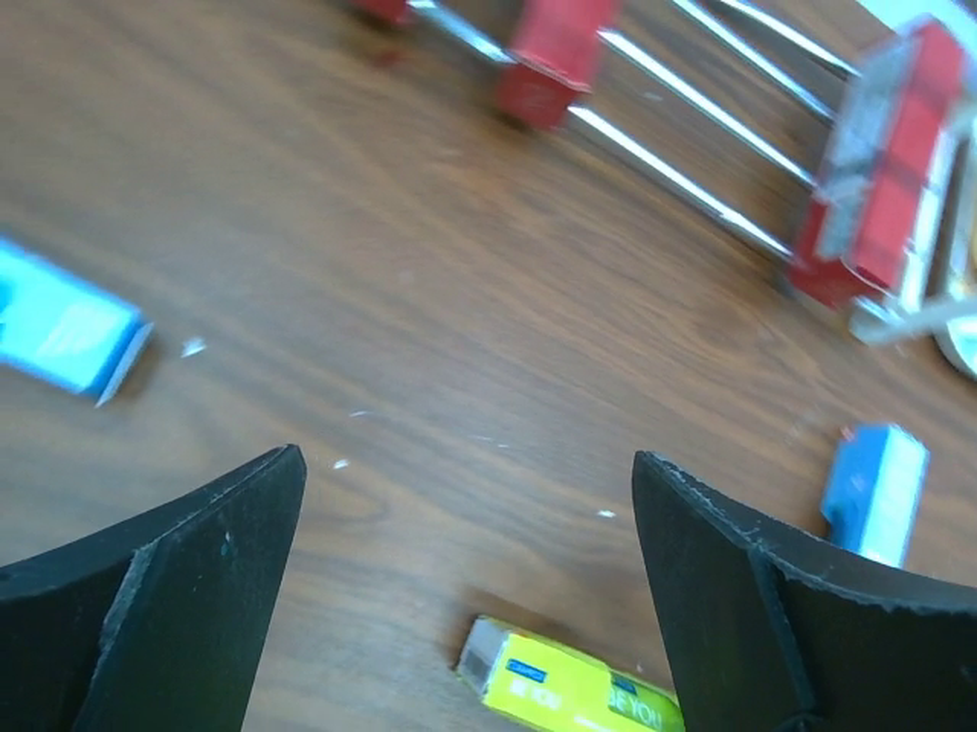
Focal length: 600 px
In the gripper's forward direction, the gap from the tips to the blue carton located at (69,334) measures 0.086 m.
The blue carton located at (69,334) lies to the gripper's left.
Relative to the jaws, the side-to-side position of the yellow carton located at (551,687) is 0.033 m to the right.
